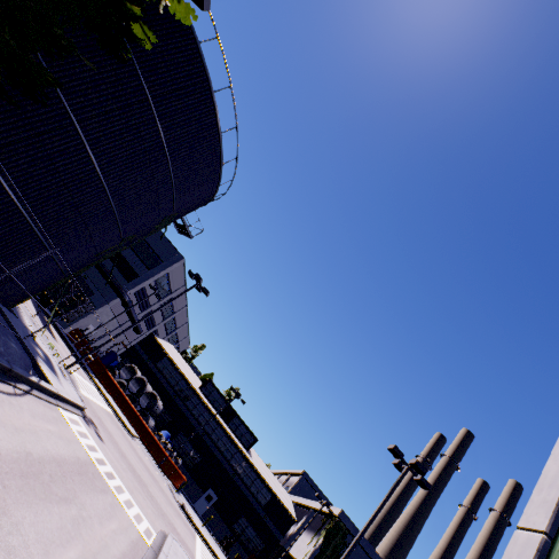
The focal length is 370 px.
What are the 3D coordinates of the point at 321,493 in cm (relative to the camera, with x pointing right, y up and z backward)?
(753, -3663, -6574)

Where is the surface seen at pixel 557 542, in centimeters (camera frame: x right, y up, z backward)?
(644, -603, -844)

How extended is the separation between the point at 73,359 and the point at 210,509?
25.9 m

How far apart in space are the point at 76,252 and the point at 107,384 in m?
26.8

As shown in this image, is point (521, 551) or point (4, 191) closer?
point (521, 551)

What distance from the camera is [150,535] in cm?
1616

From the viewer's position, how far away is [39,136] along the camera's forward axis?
1368 cm

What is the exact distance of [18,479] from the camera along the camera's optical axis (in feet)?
27.5

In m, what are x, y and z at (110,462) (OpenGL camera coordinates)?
(-7.93, -8.56, -18.66)

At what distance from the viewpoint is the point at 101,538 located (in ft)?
34.7

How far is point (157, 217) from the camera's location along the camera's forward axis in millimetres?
20510

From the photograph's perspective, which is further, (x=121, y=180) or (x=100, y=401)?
(x=100, y=401)

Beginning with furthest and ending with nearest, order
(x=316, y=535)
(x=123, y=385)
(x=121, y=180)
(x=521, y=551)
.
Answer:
1. (x=123, y=385)
2. (x=316, y=535)
3. (x=121, y=180)
4. (x=521, y=551)

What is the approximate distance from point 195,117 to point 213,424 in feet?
136

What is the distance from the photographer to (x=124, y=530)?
13.1 m

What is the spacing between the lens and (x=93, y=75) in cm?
1394

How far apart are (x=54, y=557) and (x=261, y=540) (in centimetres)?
4466

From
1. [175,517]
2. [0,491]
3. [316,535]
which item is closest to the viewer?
[0,491]

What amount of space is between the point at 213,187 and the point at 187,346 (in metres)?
65.4

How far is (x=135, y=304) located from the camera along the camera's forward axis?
145 feet

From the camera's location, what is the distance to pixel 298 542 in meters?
43.8

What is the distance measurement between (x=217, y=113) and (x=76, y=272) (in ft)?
38.3

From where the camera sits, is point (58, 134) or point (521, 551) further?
point (58, 134)
